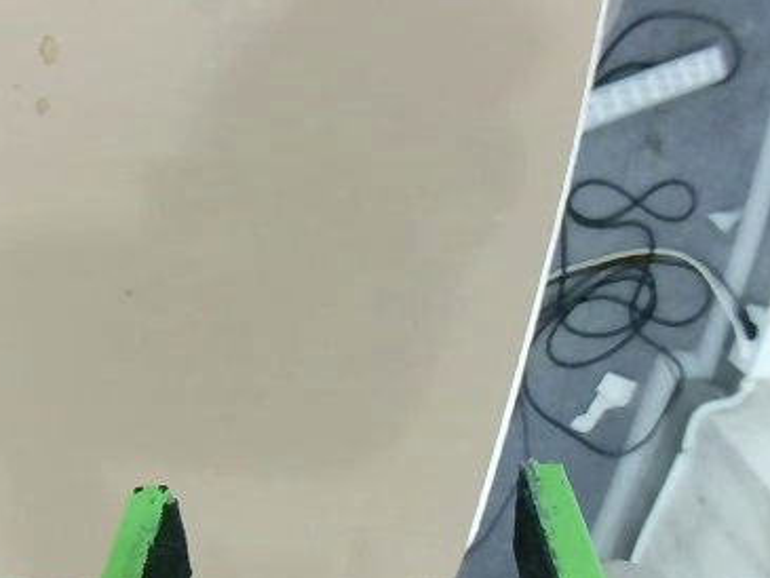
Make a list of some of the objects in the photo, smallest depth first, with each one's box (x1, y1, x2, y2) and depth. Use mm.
- black cable: [593, 11, 745, 86], 1250 mm
- white power strip: [584, 44, 730, 131], 1271 mm
- white cable: [546, 247, 755, 352], 1469 mm
- black cable: [521, 179, 713, 458], 1490 mm

